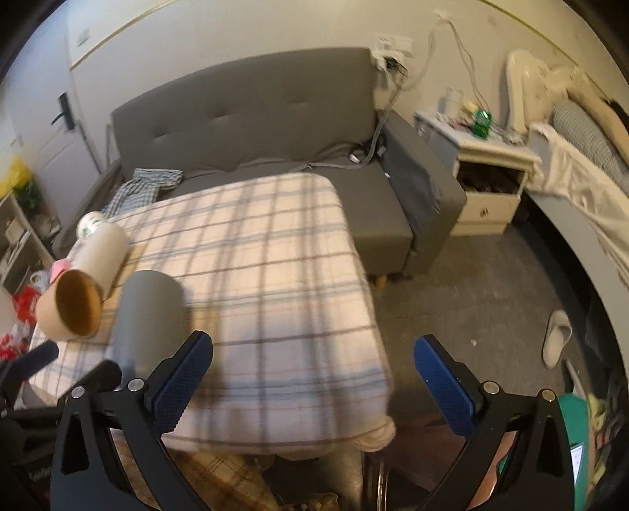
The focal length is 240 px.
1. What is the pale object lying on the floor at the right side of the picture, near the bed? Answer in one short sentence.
It is a slipper.
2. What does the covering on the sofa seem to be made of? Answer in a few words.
Grey leather or faux leather
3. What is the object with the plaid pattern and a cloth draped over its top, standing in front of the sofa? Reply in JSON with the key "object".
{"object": "table"}
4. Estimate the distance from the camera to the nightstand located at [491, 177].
92.5 centimetres
